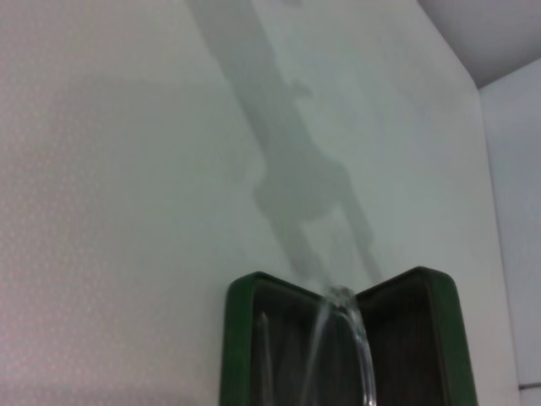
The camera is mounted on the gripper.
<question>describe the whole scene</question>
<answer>A dark green, open container-like object sits at the bottom edge of the frame, with a shiny transparent curved piece in front of it. The rest is mostly a pale, empty surface with a long pronged shadow across it. The image is a bit soft and dim.</answer>
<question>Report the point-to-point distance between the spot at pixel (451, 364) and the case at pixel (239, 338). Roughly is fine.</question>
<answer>around 8 cm</answer>
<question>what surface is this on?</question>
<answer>a pale, lightly speckled flat surface</answer>
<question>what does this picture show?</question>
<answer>A close, slightly blurry view of a dark green open case-like object with a clear curved piece at its middle, on a pale surface.</answer>
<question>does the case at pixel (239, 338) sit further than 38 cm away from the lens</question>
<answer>no</answer>
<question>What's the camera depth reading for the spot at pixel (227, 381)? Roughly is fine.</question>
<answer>around 20 cm</answer>
